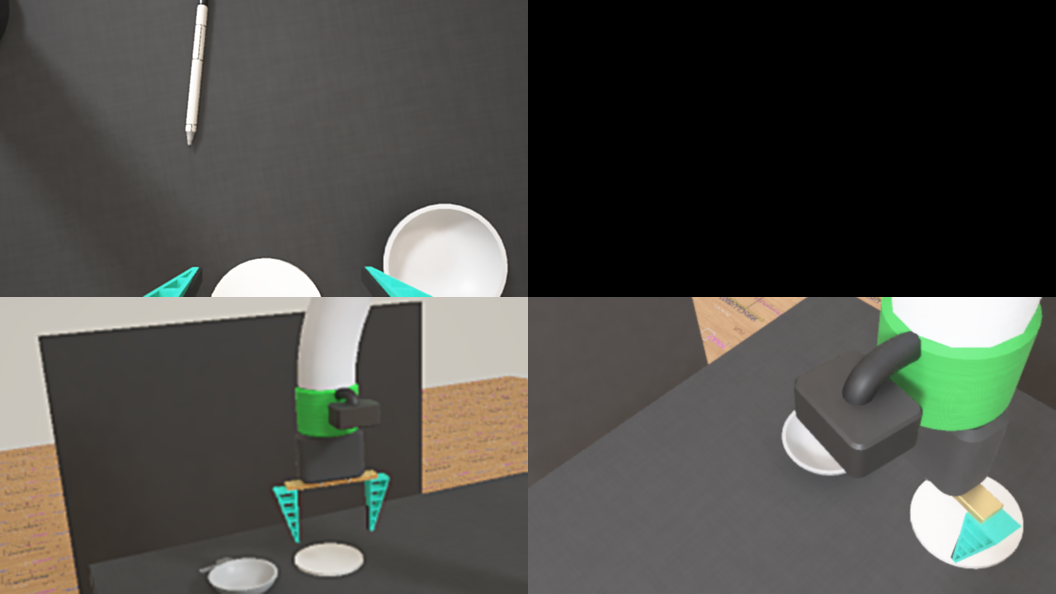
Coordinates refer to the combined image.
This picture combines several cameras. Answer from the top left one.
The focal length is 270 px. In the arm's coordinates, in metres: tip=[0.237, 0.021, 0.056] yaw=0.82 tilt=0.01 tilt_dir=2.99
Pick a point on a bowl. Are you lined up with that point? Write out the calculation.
Bowl: pixel (447, 253)
Spot straight below the gripper: (276, 238)
Error right in the image ≈ 0.128 m
Error up in the image ≈ -0.010 m
Image right, in the arm's axes = (cos(yaw), sin(yaw)) = (cos(0.82), sin(0.82)) = (0.682, 0.731)
Image up, in the arm's axes = (-sin(yaw), cos(yaw)) = (-0.731, 0.682)
Move = error right × image right + error up × image up = 0.128 × (0.682, 0.731) + (-0.010) × (-0.731, 0.682) = (0.095, 0.087) m
Target = tip + move = (0.237, 0.021) + (0.095, 0.087) = (0.332, 0.108) m
Distance to move = √(0.095² + 0.087²) = 0.129 m
Lined up (within 0.02 m)? 0.129 ≥ 0.02, so no
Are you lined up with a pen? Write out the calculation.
Pen: pixel (196, 70)
Spot straight below the gripper: (276, 238)
Error right in the image ≈ -0.061 m
Error up in the image ≈ 0.128 m
Image right, in the arm's axes = (cos(yaw), sin(yaw)) = (cos(0.82), sin(0.82)) = (0.682, 0.731)
Image up, in the arm's axes = (-sin(yaw), cos(yaw)) = (-0.731, 0.682)
Move = error right × image right + error up × image up = -0.061 × (0.682, 0.731) + 0.128 × (-0.731, 0.682) = (-0.135, 0.043) m
Target = tip + move = (0.237, 0.021) + (-0.135, 0.043) = (0.102, 0.064) m
Distance to move = √((-0.135)² + 0.043²) = 0.142 m
Lined up (within 0.02 m)? 0.142 ≥ 0.02, so no
